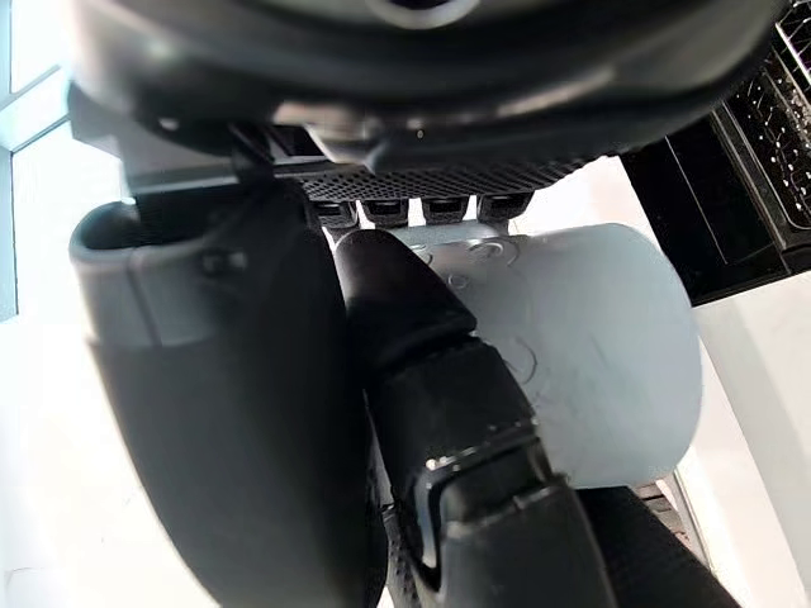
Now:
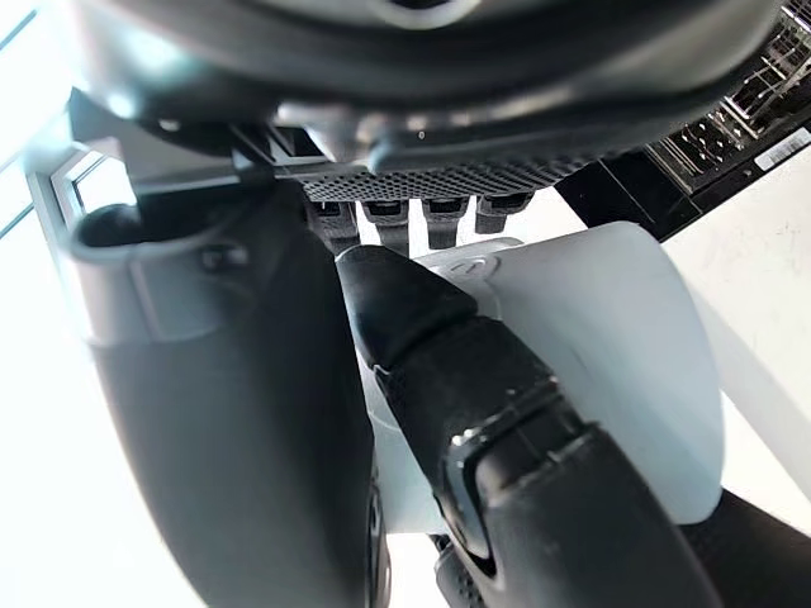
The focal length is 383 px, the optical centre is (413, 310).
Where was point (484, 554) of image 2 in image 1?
on the gripper
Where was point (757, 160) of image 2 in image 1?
out of view
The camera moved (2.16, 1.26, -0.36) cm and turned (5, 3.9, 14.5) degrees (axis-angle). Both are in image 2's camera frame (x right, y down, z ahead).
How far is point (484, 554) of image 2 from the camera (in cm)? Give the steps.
Match in image 1: it moves with the camera, so can't triangulate
Estimated depth ~ 5.3 cm
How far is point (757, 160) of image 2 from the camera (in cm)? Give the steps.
Match in image 1: out of view, so can't triangulate
Estimated depth ~ 44.1 cm
